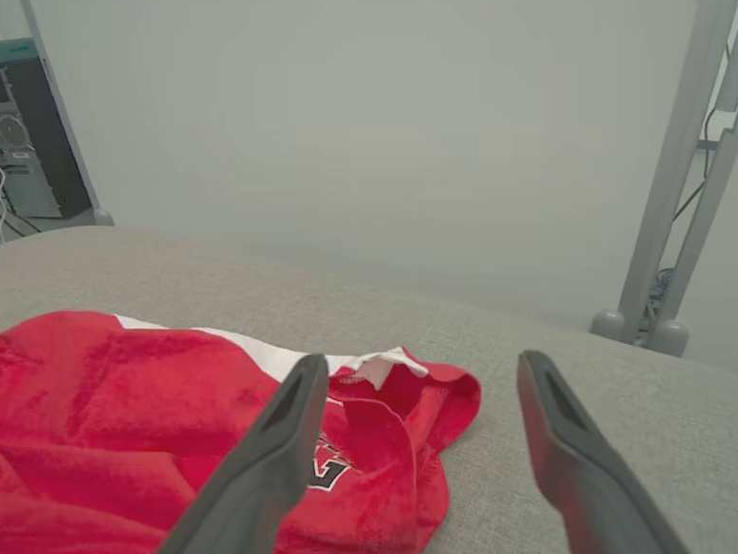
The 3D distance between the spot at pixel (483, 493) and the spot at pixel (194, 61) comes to 750 mm.
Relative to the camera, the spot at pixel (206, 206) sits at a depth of 867 mm.
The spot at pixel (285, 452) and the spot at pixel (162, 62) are 838 mm apart.
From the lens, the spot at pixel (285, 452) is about 82 mm away.
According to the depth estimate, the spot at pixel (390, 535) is 172 mm from the camera.
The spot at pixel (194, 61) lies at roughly 752 mm from the camera.
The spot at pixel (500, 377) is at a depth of 297 mm.
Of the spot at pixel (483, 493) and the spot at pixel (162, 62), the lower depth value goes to the spot at pixel (483, 493).
